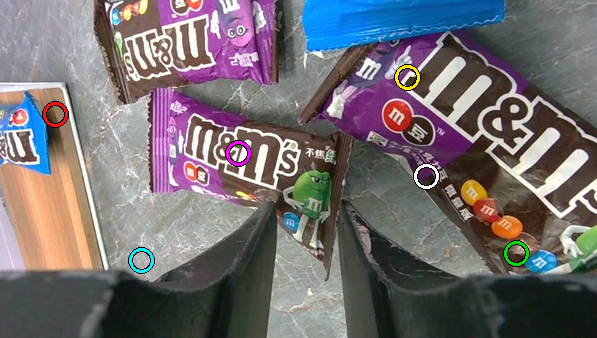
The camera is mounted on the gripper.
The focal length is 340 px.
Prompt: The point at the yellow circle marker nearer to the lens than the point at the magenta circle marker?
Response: yes

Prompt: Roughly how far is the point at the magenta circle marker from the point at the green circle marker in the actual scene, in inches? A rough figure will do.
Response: 5 inches

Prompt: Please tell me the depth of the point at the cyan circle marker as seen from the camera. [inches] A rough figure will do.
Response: 11 inches

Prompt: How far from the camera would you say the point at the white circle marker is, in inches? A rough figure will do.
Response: 5 inches

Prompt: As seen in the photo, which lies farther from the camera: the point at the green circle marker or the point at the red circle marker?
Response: the point at the red circle marker

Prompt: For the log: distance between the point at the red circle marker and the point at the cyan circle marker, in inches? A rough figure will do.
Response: 5 inches

